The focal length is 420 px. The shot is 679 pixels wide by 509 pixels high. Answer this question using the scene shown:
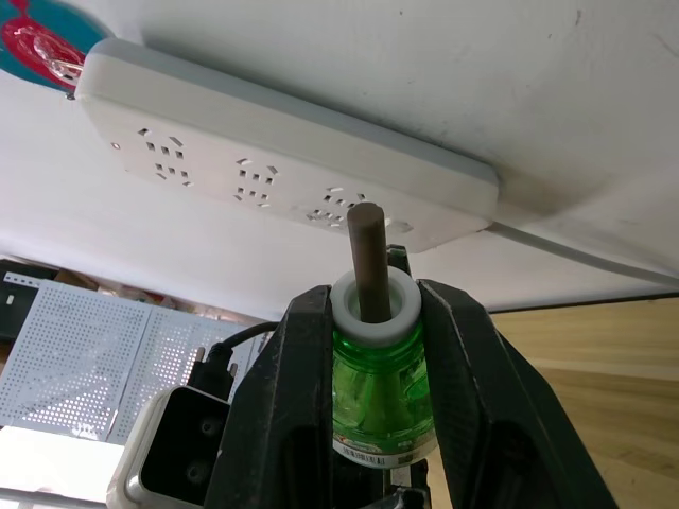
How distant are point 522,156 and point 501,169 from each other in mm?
14

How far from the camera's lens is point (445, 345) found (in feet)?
0.251

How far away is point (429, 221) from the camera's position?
0.647 ft

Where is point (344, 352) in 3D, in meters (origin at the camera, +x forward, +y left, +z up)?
(0.089, -0.001, -0.021)

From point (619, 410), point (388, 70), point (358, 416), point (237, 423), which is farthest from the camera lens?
point (619, 410)

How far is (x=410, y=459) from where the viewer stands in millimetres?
102

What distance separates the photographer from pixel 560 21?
0.106 meters

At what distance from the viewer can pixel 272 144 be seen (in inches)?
6.36

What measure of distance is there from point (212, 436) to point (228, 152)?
114mm

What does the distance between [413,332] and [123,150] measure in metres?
0.163

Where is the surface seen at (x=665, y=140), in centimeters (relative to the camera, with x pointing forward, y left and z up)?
(14.1, -11.2, 3.9)

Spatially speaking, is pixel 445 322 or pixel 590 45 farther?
pixel 590 45

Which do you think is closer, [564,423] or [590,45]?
[564,423]

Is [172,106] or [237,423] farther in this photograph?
[172,106]

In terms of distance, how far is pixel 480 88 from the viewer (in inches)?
5.44

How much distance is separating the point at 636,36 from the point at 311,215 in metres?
0.149

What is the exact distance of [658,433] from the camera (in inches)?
13.09

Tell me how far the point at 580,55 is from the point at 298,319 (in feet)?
0.352

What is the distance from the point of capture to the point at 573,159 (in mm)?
166

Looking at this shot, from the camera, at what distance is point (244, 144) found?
0.161 metres

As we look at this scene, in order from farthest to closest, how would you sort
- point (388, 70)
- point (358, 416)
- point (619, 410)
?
point (619, 410)
point (388, 70)
point (358, 416)

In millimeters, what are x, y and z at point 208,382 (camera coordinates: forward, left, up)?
(198, 62, -61)

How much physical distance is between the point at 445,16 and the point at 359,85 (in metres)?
0.046
